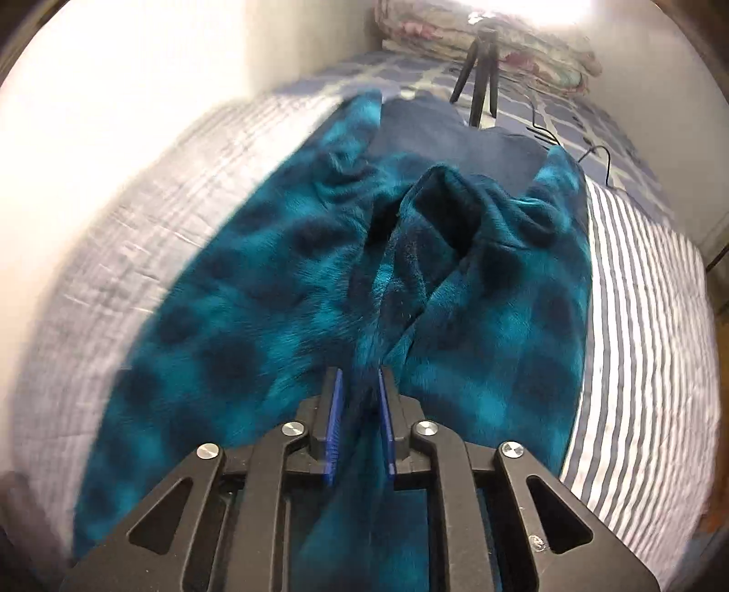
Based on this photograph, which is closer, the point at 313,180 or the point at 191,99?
the point at 313,180

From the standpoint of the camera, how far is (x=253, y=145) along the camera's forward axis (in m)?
0.30

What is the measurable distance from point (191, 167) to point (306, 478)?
0.38 m

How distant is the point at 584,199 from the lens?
0.642 feet

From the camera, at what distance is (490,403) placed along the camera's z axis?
12.4cm

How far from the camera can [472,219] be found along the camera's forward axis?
164 millimetres

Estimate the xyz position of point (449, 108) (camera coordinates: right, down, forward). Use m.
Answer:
(0.127, -0.272, 0.305)

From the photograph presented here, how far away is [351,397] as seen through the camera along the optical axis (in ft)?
0.41

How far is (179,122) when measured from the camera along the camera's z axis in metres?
0.35

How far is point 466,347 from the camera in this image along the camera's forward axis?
0.459 feet

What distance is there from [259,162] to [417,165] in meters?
0.17

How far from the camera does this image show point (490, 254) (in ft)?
0.52

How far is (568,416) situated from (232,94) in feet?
2.22

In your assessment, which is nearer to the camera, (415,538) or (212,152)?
(415,538)

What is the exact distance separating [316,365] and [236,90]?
585 millimetres

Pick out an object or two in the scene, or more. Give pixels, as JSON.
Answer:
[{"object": "wall", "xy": [114, 91]}]

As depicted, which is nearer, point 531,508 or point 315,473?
point 531,508

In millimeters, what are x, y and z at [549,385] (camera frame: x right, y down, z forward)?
(106, 44, 124)
